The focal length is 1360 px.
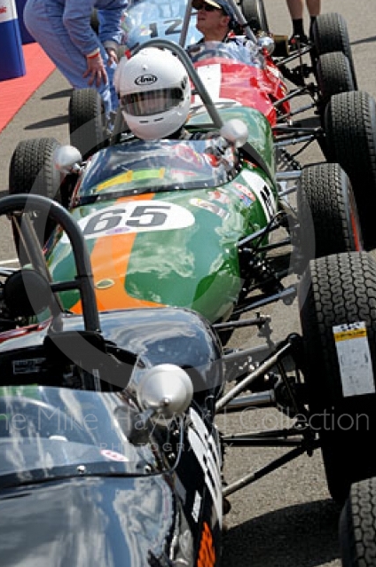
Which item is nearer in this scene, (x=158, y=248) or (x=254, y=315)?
(x=158, y=248)

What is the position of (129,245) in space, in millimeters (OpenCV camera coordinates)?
(-250, -164, 5852)

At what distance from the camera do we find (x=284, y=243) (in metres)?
6.29

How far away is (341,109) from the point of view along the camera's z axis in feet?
24.5

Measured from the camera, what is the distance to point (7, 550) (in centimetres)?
337

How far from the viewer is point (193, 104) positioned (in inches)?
306

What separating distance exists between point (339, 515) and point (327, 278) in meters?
0.84

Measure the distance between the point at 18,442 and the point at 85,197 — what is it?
2.97 m

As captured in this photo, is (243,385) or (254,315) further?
(254,315)

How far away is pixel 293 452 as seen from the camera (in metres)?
4.84

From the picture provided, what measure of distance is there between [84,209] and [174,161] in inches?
20.4

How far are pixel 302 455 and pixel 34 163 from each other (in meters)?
2.94

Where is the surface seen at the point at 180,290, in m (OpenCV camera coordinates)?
(-0.03, 0.03, 5.64)

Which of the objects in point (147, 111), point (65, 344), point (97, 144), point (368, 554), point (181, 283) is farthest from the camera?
point (97, 144)

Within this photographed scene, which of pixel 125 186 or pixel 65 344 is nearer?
pixel 65 344

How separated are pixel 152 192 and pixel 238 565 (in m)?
2.31

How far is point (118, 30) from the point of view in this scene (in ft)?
35.1

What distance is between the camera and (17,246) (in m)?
7.12

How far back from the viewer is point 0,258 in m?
8.59

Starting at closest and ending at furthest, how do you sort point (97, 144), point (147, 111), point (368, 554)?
point (368, 554)
point (147, 111)
point (97, 144)

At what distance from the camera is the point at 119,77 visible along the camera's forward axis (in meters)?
6.94

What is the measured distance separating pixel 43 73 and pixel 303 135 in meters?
7.98

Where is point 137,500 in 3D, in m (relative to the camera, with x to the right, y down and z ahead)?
(-0.14, 0.58, 3.67)
